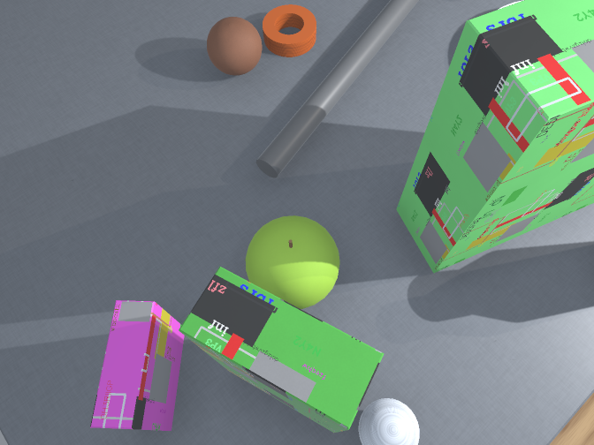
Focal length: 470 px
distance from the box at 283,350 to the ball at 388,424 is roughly 13.6 centimetres
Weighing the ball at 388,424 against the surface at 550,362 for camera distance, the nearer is the ball at 388,424.
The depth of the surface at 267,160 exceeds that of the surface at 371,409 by 9.7 centimetres.
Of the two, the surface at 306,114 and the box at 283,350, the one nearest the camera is the box at 283,350.
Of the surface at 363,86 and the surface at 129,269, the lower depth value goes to the surface at 129,269.
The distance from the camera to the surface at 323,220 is 42.8 centimetres.
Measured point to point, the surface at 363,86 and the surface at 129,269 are 29.7 centimetres apart.
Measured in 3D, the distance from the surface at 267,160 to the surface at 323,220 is 7.5 centimetres.
